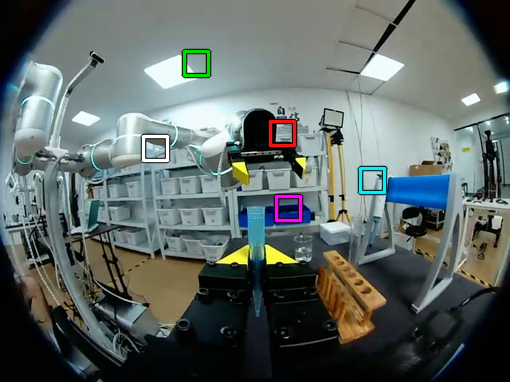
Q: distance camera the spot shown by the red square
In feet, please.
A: Approx. 8.2 feet.
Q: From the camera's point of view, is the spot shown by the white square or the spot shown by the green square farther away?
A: The spot shown by the white square.
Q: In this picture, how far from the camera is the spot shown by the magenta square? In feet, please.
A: Approx. 7.6 feet.
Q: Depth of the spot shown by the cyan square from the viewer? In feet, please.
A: Approx. 7.9 feet.
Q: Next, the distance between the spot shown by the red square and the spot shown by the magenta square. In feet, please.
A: Approx. 3.8 feet.
